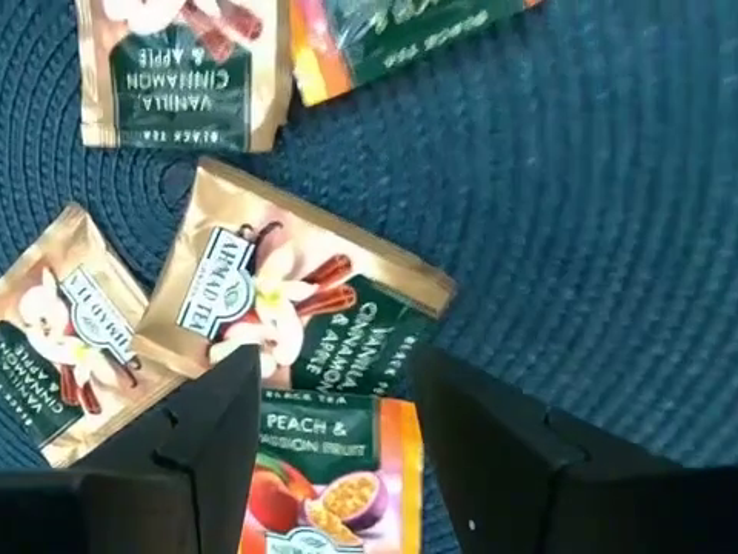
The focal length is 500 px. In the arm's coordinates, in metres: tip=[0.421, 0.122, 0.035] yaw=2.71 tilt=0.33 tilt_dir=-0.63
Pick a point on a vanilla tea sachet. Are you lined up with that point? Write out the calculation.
Vanilla tea sachet: at (289, 310)
Where the gripper would land: (372, 313)
Offset right in the image: about -0.023 m
Offset up in the image: about 0.000 m
Image right, in the arm's axes = (cos(yaw), sin(yaw)) = (cos(2.71), sin(2.71)) = (-0.908, 0.418)
Image up, in the arm's axes = (-sin(yaw), cos(yaw)) = (-0.418, -0.908)
Move = offset right * image right + offset up * image up = -0.023 * (-0.908, 0.418) + 0.000 * (-0.418, -0.908) = (0.021, -0.010) m
Target = tip + move = (0.421, 0.122) + (0.021, -0.010) = (0.442, 0.112) m
Distance to move = sqrt(0.021^2 + (-0.010)^2) = 0.023 m
Lined up (within 0.02 m)? 0.023 >= 0.02, so no
